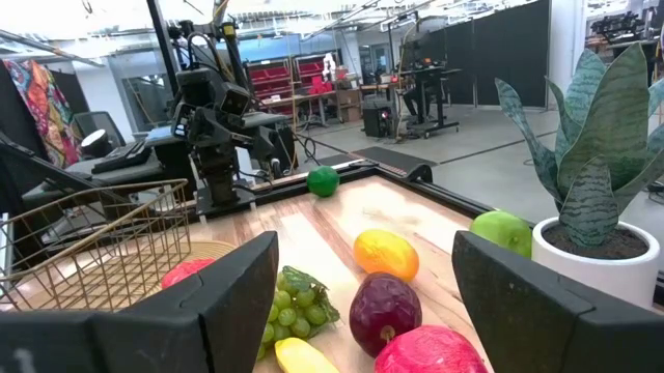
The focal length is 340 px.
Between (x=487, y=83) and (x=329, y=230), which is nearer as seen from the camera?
(x=329, y=230)

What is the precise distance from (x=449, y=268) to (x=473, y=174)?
3275mm

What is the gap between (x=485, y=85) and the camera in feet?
16.825

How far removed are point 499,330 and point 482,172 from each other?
3.661m

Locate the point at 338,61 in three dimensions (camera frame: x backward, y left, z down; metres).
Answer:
(-5.417, -0.048, -2.055)

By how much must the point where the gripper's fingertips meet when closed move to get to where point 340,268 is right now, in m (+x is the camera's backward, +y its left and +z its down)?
(-0.351, 0.004, 0.090)

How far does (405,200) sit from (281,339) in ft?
1.306

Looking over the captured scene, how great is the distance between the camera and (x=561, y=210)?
0.299 metres

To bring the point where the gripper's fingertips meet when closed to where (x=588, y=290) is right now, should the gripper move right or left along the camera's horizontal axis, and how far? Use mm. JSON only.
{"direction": "right", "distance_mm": 40}

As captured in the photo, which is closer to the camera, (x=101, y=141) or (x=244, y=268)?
(x=244, y=268)

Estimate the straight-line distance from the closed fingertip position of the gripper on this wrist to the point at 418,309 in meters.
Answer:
0.219

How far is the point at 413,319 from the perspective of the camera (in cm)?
28.7

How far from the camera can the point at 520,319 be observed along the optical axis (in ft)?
0.239

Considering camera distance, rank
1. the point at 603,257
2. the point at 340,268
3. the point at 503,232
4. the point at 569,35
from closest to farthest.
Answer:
the point at 603,257 → the point at 503,232 → the point at 340,268 → the point at 569,35

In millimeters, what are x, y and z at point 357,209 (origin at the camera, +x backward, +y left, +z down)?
(-648, -41, 39)

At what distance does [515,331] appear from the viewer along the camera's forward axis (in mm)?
75

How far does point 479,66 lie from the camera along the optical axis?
201.68 inches

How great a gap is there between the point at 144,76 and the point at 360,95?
319.7cm

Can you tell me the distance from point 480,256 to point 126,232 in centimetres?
76.7

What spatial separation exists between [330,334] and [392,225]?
253mm

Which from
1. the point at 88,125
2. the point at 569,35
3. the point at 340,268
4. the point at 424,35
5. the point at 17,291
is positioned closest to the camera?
the point at 340,268

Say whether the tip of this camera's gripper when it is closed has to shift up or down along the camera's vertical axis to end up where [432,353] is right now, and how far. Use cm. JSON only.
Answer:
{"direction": "down", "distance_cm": 8.6}

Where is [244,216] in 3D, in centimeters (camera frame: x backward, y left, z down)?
(-71.0, 19.2, 5.6)

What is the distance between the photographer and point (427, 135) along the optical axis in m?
5.145

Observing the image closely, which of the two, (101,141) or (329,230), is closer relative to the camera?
(329,230)

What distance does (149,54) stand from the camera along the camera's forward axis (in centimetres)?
470.8

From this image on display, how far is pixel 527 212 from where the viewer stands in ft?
8.201
